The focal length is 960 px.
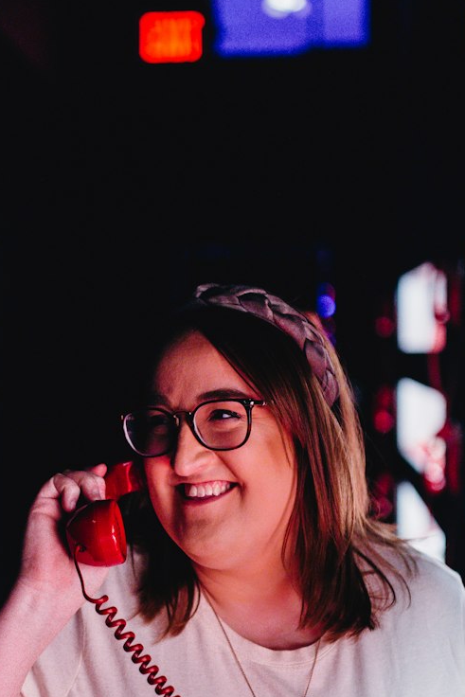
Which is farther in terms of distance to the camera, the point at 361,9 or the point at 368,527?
the point at 361,9

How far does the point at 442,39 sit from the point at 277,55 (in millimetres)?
1811

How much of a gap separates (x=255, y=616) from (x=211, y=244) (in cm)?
485

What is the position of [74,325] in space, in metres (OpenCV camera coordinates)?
(-0.89, -0.13, 5.42)

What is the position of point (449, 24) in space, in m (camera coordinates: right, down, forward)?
(0.75, -1.11, 3.55)

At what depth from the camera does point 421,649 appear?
3.92 feet

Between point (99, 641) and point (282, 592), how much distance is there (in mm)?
280

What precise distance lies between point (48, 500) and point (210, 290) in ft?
1.30

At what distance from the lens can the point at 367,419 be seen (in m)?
6.92

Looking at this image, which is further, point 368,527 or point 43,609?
point 368,527

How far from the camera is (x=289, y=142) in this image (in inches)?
221

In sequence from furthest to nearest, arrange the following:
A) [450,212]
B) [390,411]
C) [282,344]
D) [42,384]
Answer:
[390,411], [42,384], [450,212], [282,344]

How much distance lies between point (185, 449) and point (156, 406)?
0.29ft

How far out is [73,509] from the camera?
1.16 meters

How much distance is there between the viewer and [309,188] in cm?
574

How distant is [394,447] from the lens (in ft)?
19.5

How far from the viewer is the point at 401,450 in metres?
5.59

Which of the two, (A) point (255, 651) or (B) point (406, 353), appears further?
(B) point (406, 353)

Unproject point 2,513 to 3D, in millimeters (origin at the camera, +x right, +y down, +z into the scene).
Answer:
(-1095, 783, 4460)

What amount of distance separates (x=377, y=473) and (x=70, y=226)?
2501 mm

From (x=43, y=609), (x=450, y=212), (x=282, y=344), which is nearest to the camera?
(x=43, y=609)

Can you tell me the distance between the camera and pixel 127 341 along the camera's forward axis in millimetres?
5693

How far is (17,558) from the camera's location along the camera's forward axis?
44.1 inches
